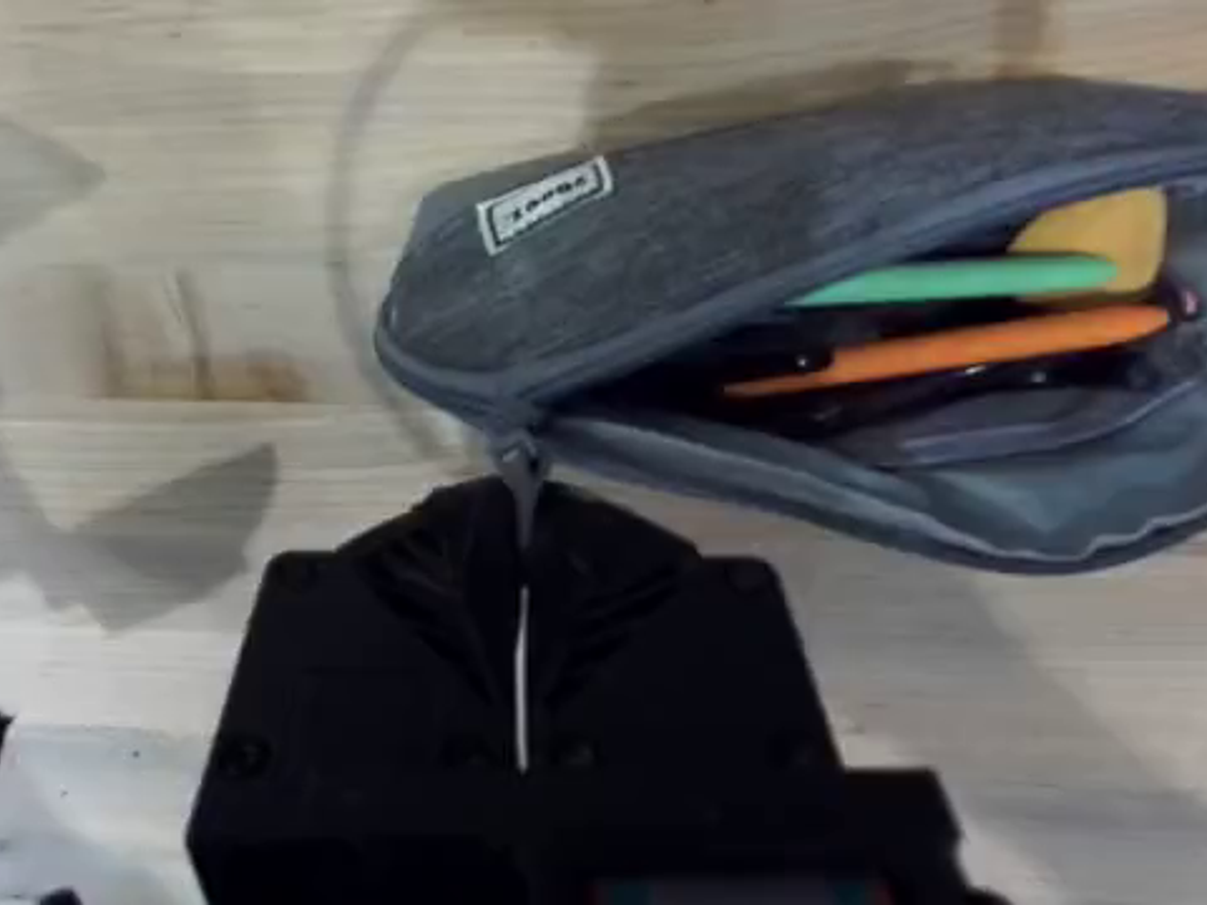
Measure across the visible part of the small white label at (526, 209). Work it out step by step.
True span ≈ 3.6 cm
Edge pixels: (481, 232), (607, 169)
Apparent span = √((607 − 481)² + (232 − 169)²) = 141 px
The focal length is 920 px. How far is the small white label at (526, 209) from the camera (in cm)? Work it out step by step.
Distance from the camera = focal length × true span / apparent span = 920 × 3.6 / 141 = 23.5 cm
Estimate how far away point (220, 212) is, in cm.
29.6
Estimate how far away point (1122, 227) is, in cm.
24.2
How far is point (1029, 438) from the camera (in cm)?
25.1
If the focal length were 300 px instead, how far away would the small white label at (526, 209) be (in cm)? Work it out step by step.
Distance from the camera = focal length × true span / apparent span = 300 × 3.6 / 141 = 7.7 cm
